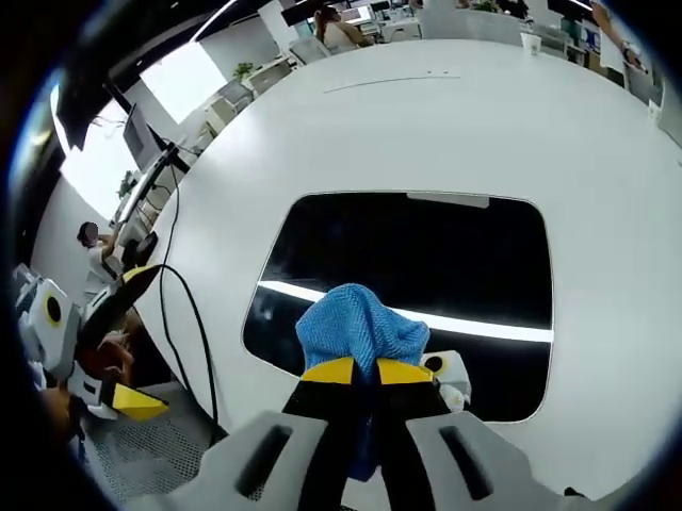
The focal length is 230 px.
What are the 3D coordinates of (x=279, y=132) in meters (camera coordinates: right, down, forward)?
(-0.137, -0.242, 0.367)

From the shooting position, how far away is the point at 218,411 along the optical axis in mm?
150

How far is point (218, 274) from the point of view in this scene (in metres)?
0.231

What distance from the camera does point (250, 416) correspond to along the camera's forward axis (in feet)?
0.460

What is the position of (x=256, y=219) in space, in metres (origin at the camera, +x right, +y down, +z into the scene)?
(-0.114, -0.046, 0.250)

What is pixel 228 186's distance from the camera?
330 millimetres

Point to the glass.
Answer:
(416,256)

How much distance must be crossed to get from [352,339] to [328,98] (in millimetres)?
470

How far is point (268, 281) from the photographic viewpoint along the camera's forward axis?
0.191 m

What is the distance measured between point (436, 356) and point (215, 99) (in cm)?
439.1

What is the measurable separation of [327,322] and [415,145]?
0.679 feet

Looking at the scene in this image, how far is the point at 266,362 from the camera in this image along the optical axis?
15.5 cm

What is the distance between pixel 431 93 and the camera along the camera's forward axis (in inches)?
10.97

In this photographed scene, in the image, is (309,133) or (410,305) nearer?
(410,305)

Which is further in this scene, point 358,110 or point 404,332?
point 358,110

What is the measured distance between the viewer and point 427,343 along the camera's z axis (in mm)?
123

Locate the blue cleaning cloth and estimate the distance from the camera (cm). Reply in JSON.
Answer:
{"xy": [361, 328], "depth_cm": 11.0}

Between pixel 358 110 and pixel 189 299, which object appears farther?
pixel 358 110

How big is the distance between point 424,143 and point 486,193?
3.86 inches
